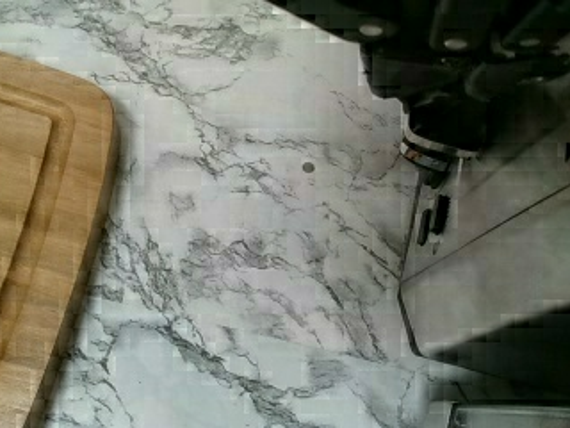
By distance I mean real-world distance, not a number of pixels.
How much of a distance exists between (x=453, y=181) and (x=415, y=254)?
0.036m

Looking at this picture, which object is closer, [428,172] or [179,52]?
[428,172]

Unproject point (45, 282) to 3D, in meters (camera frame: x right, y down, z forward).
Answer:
(-0.094, 0.027, 0.226)

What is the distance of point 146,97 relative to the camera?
0.280m

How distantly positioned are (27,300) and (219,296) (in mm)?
76

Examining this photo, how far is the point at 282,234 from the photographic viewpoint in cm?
26.6

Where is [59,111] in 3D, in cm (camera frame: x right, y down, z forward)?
(-9.9, -4.5, 25.1)

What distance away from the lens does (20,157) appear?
242 millimetres

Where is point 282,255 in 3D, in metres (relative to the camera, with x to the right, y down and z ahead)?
(-0.001, 0.020, 0.263)

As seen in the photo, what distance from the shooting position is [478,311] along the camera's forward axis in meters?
0.176

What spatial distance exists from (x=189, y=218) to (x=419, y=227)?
4.19 inches

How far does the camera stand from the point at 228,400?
0.779ft

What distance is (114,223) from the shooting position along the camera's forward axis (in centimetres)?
25.6

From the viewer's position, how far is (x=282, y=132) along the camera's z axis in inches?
11.21

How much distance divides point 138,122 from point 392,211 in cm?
13.4

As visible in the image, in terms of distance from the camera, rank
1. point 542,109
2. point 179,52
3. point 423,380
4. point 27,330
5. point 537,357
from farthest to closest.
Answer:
point 179,52 > point 423,380 > point 27,330 > point 537,357 > point 542,109

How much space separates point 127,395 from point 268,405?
58mm

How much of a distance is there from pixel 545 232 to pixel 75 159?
19.1 cm

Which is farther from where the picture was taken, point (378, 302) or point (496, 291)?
point (378, 302)

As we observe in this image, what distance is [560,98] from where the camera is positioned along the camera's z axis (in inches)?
5.64

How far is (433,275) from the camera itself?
0.203 metres

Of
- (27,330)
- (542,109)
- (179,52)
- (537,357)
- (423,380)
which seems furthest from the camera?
(179,52)

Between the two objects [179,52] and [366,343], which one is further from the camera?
[179,52]
